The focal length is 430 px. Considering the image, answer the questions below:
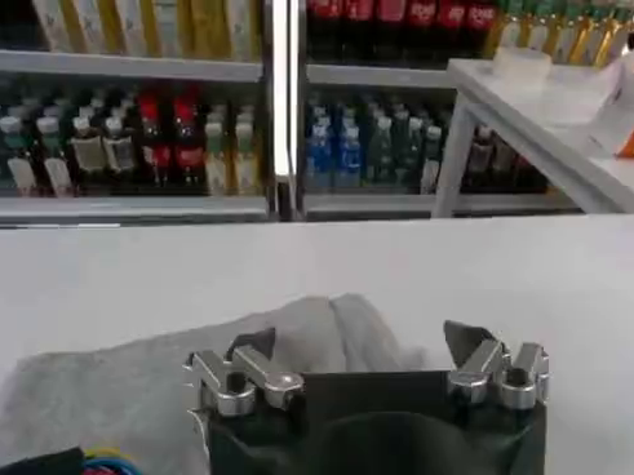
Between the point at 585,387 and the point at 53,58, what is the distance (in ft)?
3.470

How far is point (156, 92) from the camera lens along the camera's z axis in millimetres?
1092

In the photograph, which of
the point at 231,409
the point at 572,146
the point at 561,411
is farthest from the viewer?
the point at 572,146

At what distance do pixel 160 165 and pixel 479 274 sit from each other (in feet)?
3.065

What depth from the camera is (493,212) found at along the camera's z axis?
1.142 meters

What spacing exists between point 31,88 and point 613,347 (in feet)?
4.442

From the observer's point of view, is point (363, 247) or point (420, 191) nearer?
point (363, 247)

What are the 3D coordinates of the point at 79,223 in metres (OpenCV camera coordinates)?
(-0.562, -0.031, 1.062)

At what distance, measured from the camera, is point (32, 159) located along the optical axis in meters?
1.049

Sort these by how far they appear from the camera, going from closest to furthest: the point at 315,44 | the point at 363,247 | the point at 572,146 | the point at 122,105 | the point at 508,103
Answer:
the point at 363,247 → the point at 572,146 → the point at 508,103 → the point at 315,44 → the point at 122,105

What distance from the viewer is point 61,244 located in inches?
11.32

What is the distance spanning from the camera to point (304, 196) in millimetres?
1068

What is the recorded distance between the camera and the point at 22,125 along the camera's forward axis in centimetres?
101.3

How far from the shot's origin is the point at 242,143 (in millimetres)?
1058

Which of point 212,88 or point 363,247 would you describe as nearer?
point 363,247

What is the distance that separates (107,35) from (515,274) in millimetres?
959

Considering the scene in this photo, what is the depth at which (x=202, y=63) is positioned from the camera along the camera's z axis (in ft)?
3.062

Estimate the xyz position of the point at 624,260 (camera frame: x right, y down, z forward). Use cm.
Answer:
(23.3, 1.7, 30.3)

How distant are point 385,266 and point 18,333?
207mm

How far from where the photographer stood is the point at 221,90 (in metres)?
1.178

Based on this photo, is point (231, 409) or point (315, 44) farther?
point (315, 44)

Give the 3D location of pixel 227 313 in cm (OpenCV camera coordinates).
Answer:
(-4.9, 4.2, 24.3)

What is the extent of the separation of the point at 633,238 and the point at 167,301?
0.354 metres
